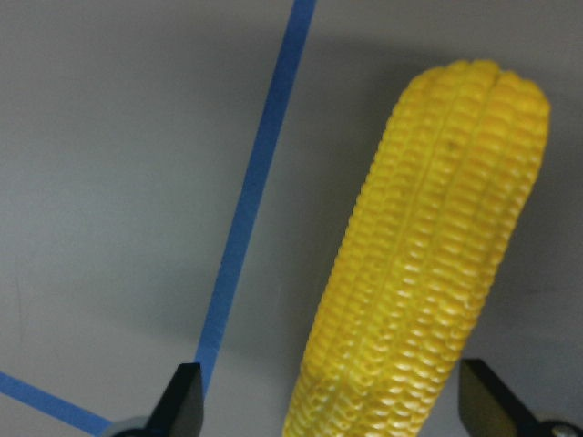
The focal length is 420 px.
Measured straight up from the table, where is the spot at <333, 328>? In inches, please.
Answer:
1.5 inches
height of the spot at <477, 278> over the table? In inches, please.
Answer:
1.6 inches
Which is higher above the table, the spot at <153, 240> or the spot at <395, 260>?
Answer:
The spot at <395, 260>
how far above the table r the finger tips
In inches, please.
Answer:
0.6 inches
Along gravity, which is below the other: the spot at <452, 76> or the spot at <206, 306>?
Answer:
The spot at <206, 306>
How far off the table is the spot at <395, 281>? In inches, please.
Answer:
1.7 inches
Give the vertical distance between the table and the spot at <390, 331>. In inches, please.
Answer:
1.8 inches
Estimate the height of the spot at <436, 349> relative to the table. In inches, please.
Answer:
1.7 inches
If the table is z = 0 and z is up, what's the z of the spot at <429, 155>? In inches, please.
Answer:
1.7 inches
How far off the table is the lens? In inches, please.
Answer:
7.0 inches
